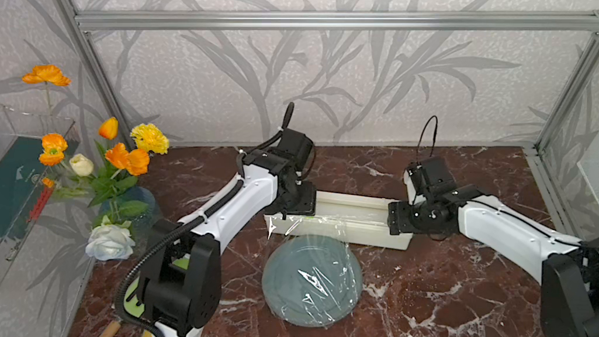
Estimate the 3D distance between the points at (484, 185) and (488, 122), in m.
0.20
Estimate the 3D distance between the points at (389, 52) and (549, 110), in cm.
49.6
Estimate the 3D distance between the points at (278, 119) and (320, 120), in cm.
11.8
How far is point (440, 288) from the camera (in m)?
0.95
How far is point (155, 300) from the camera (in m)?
0.55
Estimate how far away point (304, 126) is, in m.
1.22
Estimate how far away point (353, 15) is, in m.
0.97
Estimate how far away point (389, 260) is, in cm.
100.0
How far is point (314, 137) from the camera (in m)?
1.25
